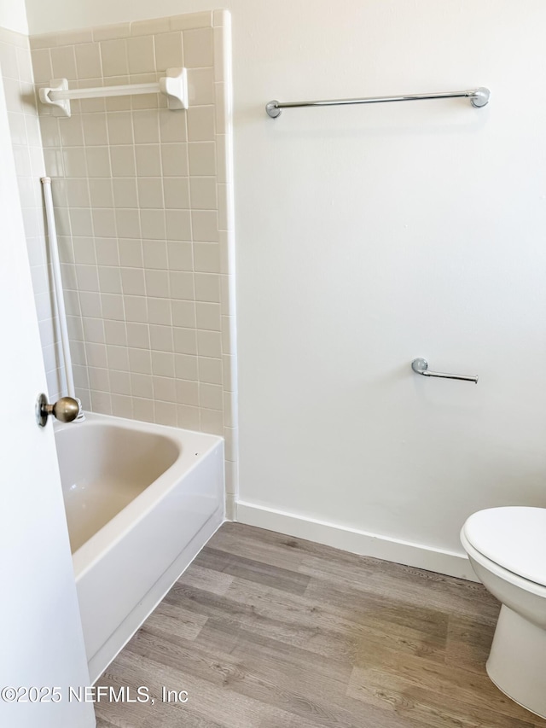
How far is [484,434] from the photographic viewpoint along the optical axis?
1779 mm

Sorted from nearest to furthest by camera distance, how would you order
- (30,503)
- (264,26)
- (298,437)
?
(30,503) → (264,26) → (298,437)

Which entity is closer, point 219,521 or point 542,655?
point 542,655

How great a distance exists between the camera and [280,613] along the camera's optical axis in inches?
70.2

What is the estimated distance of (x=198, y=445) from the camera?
2111 millimetres

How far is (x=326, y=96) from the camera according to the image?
1681 millimetres

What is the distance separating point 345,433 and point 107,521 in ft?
3.30

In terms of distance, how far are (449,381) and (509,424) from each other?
0.78 ft

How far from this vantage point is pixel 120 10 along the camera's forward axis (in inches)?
71.6

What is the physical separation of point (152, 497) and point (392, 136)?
139 cm

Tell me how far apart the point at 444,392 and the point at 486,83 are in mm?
939

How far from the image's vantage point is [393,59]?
1573 millimetres

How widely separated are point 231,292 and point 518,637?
142 cm

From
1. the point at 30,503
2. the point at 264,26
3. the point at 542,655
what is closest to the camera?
the point at 30,503

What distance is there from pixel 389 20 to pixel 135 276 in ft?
4.05

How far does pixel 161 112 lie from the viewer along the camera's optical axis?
1859 mm

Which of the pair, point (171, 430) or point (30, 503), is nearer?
point (30, 503)

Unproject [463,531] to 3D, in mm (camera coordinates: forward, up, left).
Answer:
(1502, -475, -542)

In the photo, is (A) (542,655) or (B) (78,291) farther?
(B) (78,291)

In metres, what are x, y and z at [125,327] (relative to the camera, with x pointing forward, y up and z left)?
(2.19, 0.15, 0.61)

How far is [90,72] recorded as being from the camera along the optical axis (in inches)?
75.7

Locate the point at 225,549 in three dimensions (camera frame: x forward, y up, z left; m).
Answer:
(2.09, -0.73, 0.19)

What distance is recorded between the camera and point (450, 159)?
1.59 meters
